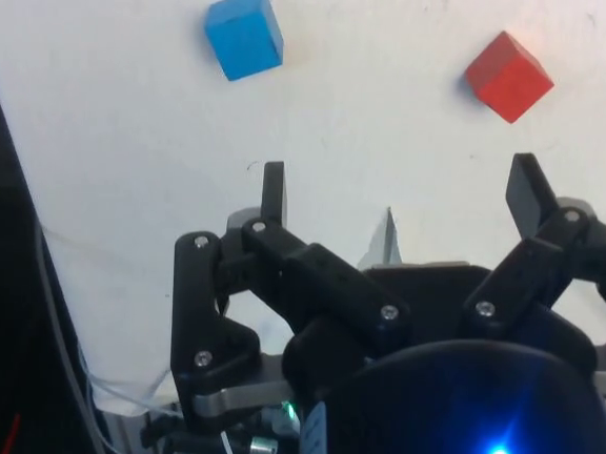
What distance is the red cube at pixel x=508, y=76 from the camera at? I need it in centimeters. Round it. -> roughly 55 centimeters
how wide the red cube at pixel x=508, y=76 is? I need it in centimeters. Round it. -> roughly 7 centimeters
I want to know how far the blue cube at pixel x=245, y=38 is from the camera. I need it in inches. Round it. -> roughly 20 inches
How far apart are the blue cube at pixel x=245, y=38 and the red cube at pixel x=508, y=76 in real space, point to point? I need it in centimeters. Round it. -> roughly 22 centimeters
